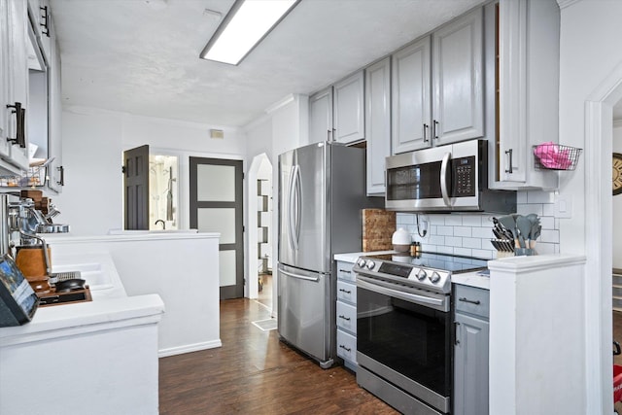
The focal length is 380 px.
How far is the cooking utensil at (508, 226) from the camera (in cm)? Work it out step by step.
Endpoints: (514, 214), (516, 245)
Real span: about 17.8 cm
Span in pixels = sqrt((516 - 514)^2 + (245 - 214)^2) = 31 px
Depth = focal length * real span / span in pixels = 380 * 17.8 / 31 = 218.2 cm
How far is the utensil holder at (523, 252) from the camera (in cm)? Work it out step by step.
Endpoints: (514, 252), (535, 252)
Real span: about 11.8 cm
Span in pixels = 535 - 514 = 21 px
Depth = focal length * real span / span in pixels = 380 * 11.8 / 21 = 213.5 cm
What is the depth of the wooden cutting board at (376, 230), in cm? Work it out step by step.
Endpoints: (377, 208), (377, 251)
Real span: about 37.8 cm
Span in pixels = 251 - 208 = 43 px
Depth = focal length * real span / span in pixels = 380 * 37.8 / 43 = 334.0 cm
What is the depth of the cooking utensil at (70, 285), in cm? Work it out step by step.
Endpoints: (55, 287), (85, 282)
Real span: about 13.1 cm
Span in pixels = sqrt((85 - 55)^2 + (287 - 282)^2) = 30 px
Depth = focal length * real span / span in pixels = 380 * 13.1 / 30 = 165.9 cm
